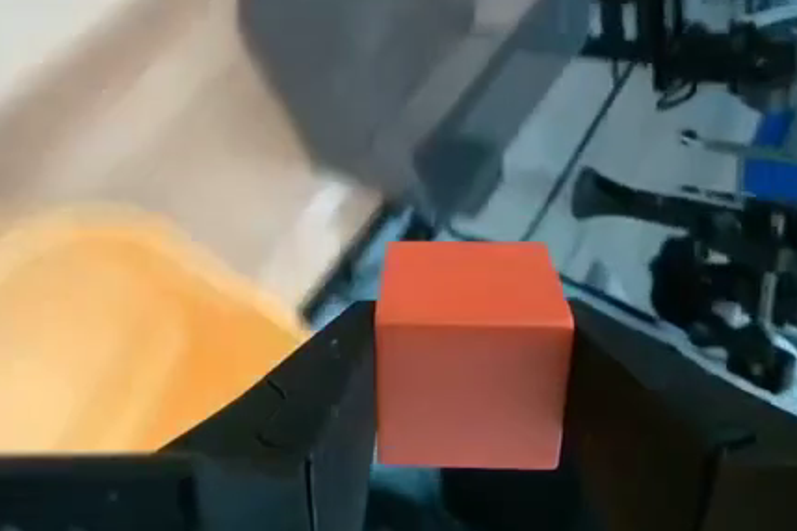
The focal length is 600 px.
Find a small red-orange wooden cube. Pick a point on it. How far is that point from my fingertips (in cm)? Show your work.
Where the fingertips would meet: pixel (460, 330), depth ≈ 11.0 cm
Small red-orange wooden cube: pixel (470, 312), depth ≈ 9.0 cm
Ahead = object depth - fingertip depth = 9.0 - 11.0 = -2.0 cm
Right of the fingertips ≈ 0.0 cm
Down from the fingertips ≈ -0.6 cm
Straight-line distance = √(ahead² + right² + down²) = √((-2.0)² + 0.0² + (-0.6)²) = 2.1 cm
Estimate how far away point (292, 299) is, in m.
0.342
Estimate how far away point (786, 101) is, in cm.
66.8
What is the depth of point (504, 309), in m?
0.091
